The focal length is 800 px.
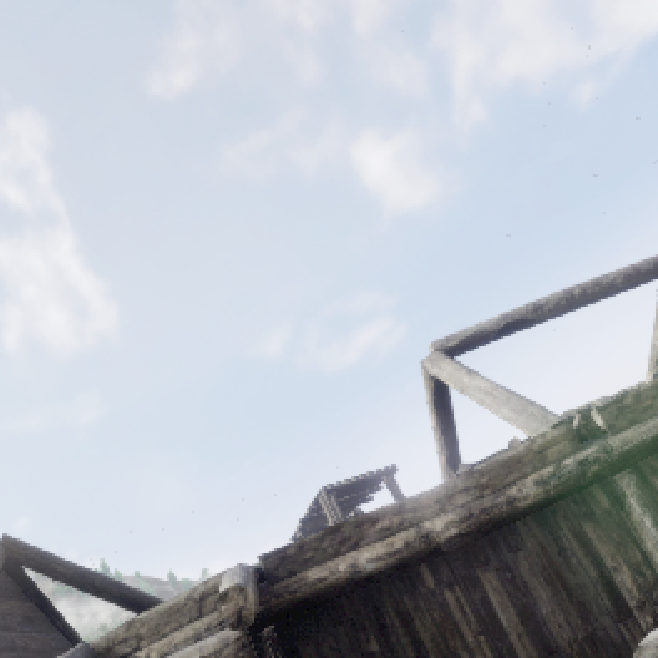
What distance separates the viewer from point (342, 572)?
9447 millimetres

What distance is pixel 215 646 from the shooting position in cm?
709

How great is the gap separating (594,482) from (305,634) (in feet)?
13.3

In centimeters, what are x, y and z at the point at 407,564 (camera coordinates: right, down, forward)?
(96, 296, 957)

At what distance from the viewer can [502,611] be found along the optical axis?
9321 millimetres

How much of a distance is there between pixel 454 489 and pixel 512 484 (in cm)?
71

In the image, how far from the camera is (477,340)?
15850mm

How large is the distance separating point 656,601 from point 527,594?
1.48 meters

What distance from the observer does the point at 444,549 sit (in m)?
9.65

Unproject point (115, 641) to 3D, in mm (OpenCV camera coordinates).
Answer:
(-2676, 3937, 9268)

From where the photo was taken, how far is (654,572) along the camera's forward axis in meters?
9.43

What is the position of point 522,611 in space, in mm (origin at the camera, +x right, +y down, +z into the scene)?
(2315, 3454, 9308)

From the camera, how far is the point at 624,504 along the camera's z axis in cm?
980

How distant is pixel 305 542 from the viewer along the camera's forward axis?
9.72 m

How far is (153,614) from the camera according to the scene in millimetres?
9392

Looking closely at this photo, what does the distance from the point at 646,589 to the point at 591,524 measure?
97 cm
